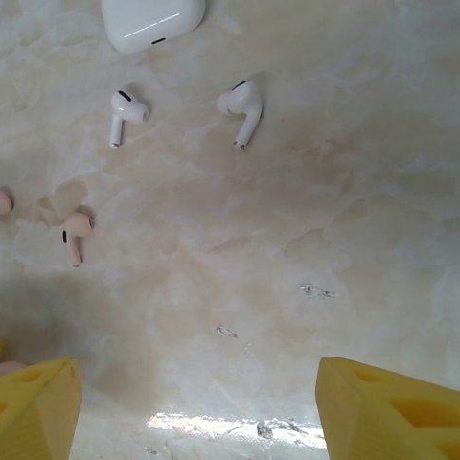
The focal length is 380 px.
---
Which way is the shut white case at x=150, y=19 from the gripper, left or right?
left
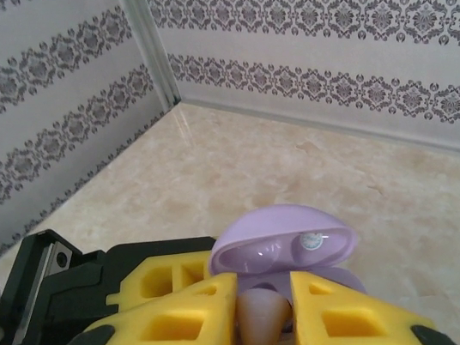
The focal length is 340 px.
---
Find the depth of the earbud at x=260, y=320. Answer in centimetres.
about 8.1 centimeters
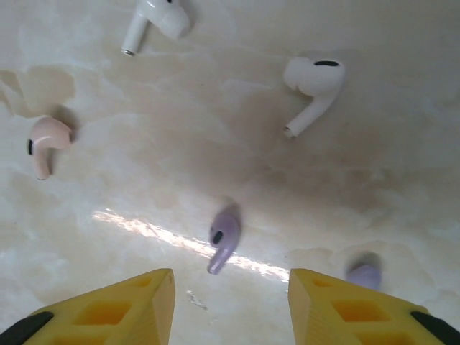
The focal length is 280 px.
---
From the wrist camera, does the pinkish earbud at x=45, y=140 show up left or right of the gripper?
left
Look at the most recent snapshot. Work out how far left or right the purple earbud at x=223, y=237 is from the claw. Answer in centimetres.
left by 0.3 centimeters
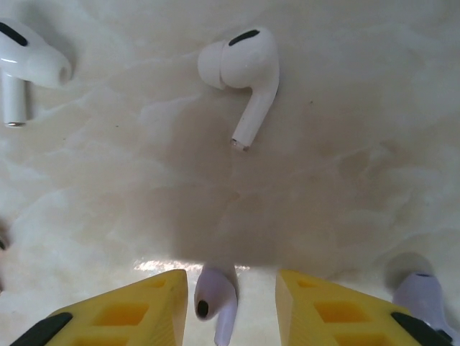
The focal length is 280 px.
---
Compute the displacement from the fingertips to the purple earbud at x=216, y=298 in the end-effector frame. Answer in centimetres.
left by 0.5 centimeters, down by 0.7 centimeters, back by 0.1 centimeters
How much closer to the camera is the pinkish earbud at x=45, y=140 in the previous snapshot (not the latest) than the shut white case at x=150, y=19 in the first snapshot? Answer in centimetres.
7.4 centimeters
